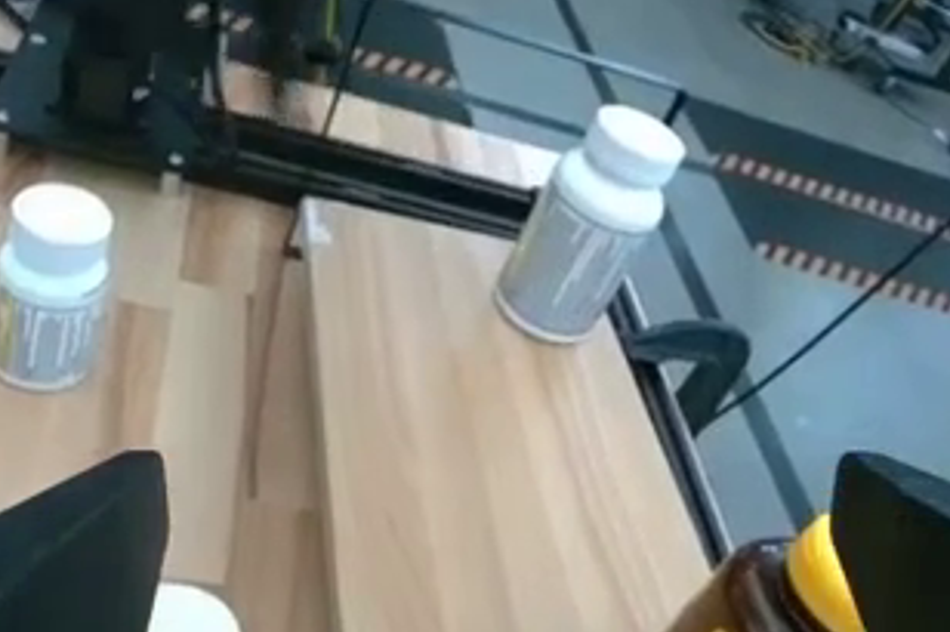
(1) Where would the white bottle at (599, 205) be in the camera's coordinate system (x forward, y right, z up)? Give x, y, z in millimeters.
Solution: (541, 98, 61)
